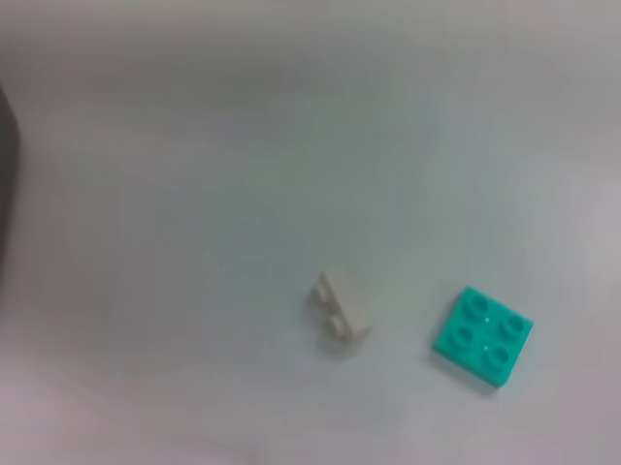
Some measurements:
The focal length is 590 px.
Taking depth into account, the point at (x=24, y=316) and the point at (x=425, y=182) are 18.9 centimeters apart.
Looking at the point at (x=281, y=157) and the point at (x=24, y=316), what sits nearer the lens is the point at (x=24, y=316).
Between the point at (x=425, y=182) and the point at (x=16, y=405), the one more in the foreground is the point at (x=16, y=405).
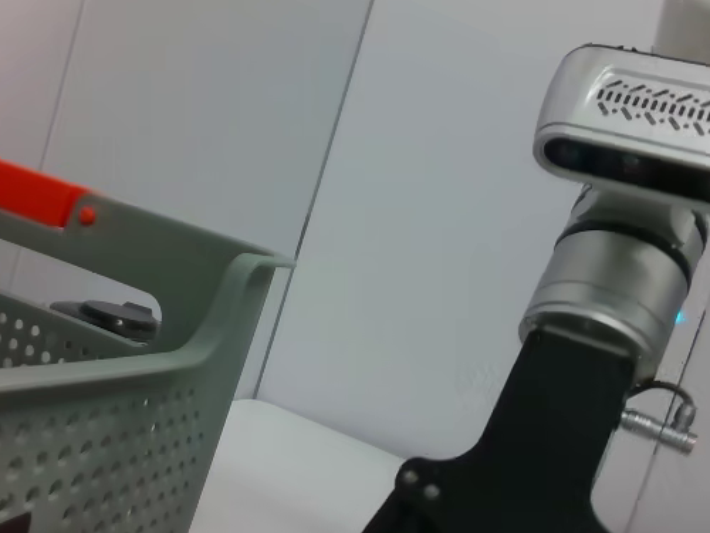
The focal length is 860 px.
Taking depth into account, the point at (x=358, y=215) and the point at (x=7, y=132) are 42.3 centimeters apart.
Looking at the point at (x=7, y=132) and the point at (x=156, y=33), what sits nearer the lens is the point at (x=7, y=132).
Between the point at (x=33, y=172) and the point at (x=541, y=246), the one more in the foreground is the point at (x=33, y=172).
